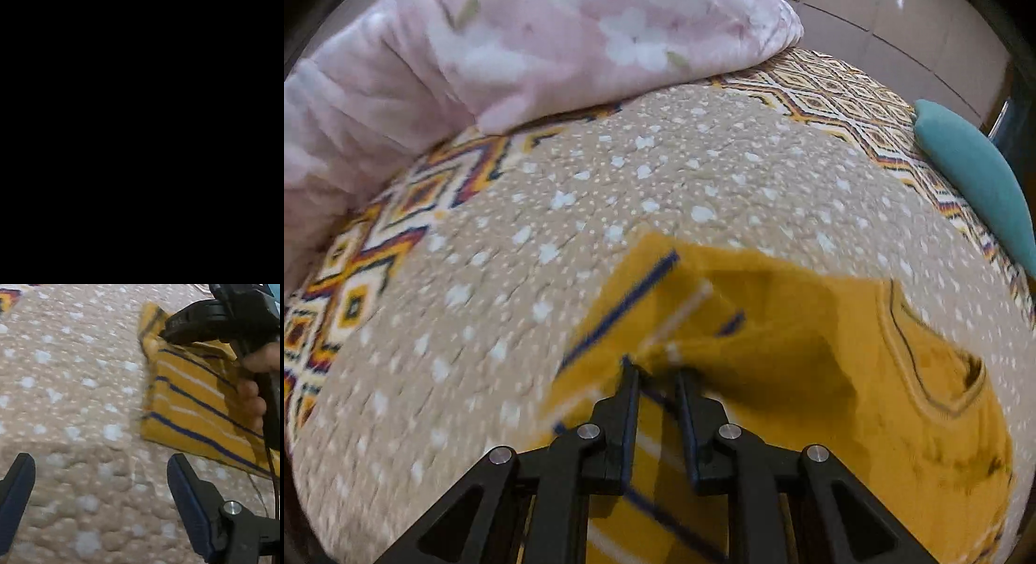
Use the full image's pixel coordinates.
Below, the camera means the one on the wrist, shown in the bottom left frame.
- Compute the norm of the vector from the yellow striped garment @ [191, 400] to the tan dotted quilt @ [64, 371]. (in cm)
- approx 12.4 cm
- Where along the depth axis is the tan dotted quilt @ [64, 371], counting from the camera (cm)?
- I'd say 22.0 cm.
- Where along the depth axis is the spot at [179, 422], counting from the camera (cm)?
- Estimated at 22.4 cm.
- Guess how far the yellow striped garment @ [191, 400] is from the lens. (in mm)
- The yellow striped garment @ [191, 400] sits about 243 mm away.
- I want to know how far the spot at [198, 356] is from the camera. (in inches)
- 11.1 in from the camera.
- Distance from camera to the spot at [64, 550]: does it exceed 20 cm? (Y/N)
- N
